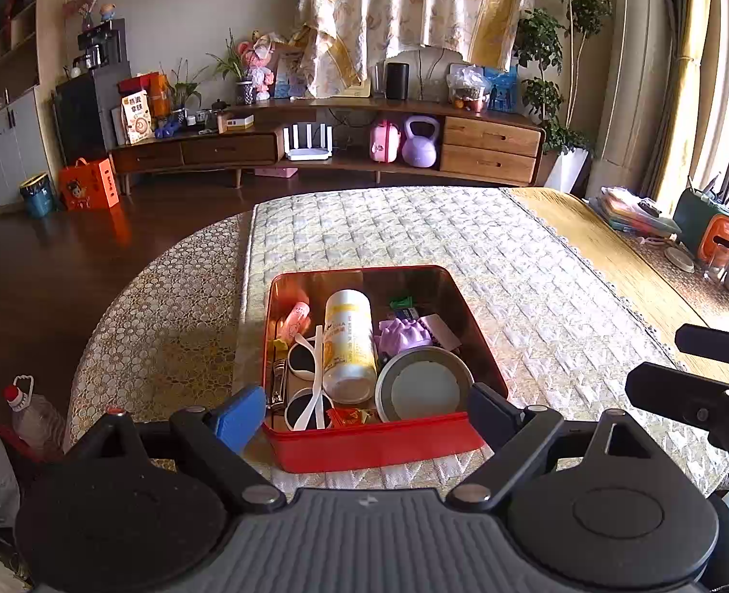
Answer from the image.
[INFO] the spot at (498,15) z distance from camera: 133 centimeters
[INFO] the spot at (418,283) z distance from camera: 38 centimeters
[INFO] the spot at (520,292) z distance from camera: 44 centimeters
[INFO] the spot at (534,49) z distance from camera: 131 centimeters
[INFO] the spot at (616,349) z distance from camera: 36 centimeters
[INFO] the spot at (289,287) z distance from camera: 36 centimeters
